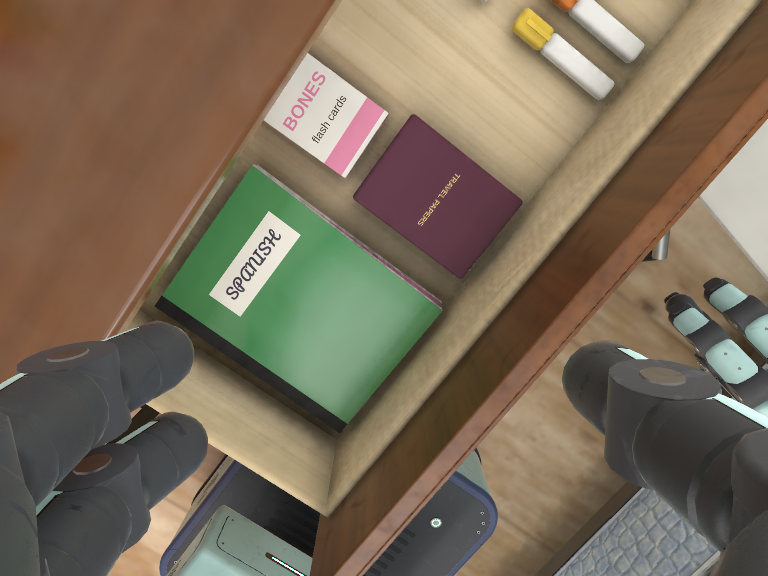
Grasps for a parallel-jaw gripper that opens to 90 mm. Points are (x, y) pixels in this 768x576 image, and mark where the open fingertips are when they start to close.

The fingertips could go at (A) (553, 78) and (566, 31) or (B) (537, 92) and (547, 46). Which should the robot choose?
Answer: A

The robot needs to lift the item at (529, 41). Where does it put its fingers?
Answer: [[547, 76], [575, 38]]

